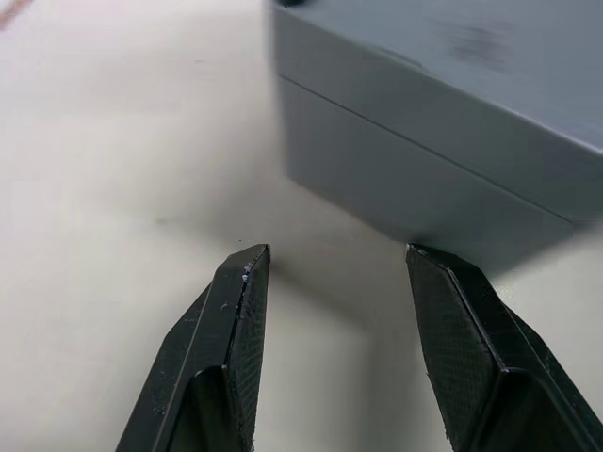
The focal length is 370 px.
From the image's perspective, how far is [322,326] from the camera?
0.095m

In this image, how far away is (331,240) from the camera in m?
0.105

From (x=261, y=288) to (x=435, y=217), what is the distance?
4.2 cm

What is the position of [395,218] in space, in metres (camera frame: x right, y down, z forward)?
(0.023, -0.001, 0.095)

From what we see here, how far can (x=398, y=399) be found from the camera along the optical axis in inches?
3.42

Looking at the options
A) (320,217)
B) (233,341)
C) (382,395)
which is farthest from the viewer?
(320,217)

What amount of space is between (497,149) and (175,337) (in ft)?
0.205

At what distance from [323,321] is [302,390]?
1.7 cm

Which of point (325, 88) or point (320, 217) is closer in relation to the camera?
point (325, 88)

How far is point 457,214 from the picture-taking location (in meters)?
0.079

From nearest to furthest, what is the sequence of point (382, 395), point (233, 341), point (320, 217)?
point (233, 341)
point (382, 395)
point (320, 217)

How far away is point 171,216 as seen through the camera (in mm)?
110

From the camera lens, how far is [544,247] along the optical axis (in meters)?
0.073

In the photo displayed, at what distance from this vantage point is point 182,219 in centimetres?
10.9

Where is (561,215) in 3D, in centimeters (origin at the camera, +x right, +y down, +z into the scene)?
(4.5, -0.2, 6.4)

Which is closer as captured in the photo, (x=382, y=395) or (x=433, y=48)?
(x=433, y=48)

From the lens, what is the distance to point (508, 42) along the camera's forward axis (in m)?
0.062

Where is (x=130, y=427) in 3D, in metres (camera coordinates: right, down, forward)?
(-0.024, 0.028, 0.051)

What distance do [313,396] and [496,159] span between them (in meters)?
0.064

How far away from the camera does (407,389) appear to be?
88 millimetres

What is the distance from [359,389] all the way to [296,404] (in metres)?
0.015

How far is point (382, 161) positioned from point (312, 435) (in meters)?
0.062

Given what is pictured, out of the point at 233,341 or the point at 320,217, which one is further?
the point at 320,217
